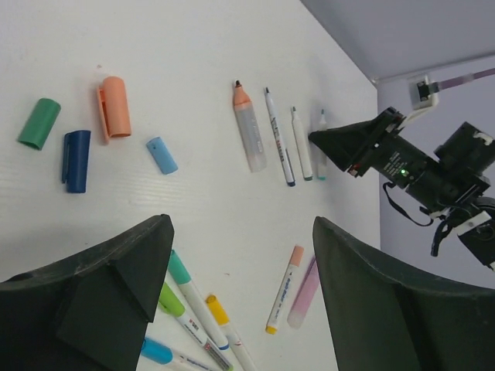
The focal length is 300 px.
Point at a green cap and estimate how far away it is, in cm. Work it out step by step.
Position in the image: (39, 125)
Edges: (29, 145), (51, 99)
Span in the image = √((51 − 29)² + (145 − 99)²) = 51 px
True span ≈ 3.1 cm
Distance = focal length × true span ÷ span in the image = 300 × 3.1 ÷ 51 = 18.2 cm
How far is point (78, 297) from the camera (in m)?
0.071
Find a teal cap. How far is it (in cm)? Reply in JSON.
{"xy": [179, 273], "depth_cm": 25.7}
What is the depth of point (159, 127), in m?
0.256
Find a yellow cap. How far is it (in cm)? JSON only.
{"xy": [213, 304], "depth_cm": 29.0}
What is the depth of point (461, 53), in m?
0.721
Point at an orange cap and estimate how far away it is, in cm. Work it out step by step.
Position in the image: (112, 97)
Edges: (109, 76), (118, 136)
Span in the image = √((118 − 109)² + (136 − 76)²) = 61 px
True span ≈ 4.1 cm
Distance = focal length × true span ÷ span in the image = 300 × 4.1 ÷ 61 = 20.2 cm
